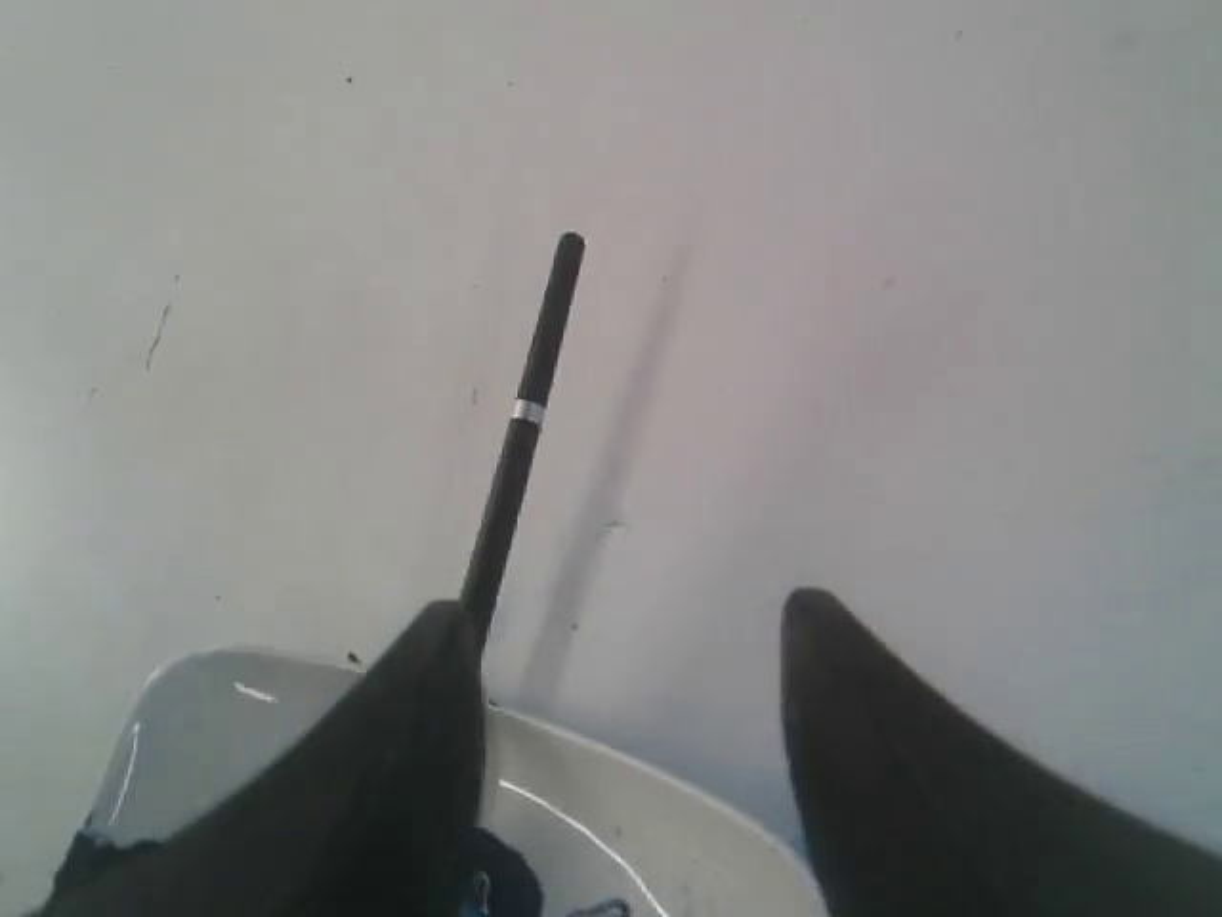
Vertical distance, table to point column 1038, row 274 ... 0cm.
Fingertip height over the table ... 15cm.
